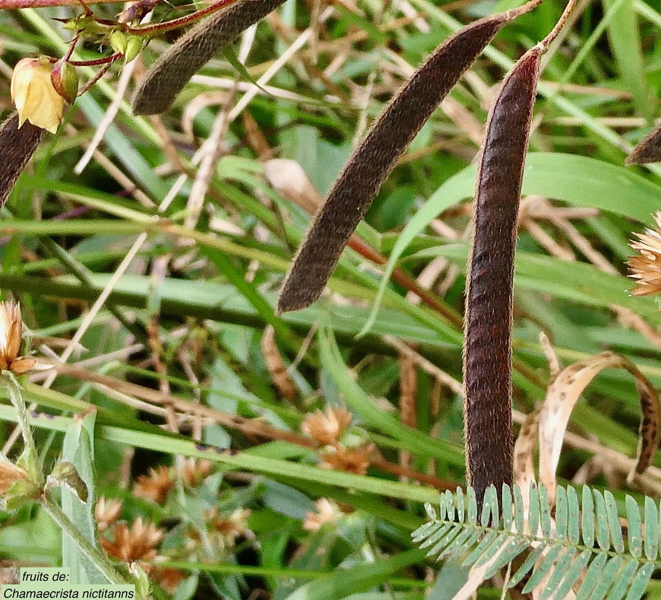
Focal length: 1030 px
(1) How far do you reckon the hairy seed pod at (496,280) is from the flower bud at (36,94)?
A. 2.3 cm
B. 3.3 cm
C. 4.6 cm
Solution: C. 4.6 cm
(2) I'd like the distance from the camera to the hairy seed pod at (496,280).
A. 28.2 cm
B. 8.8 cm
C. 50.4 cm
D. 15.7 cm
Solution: B. 8.8 cm
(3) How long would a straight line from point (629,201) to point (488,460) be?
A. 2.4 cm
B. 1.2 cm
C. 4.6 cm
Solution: C. 4.6 cm
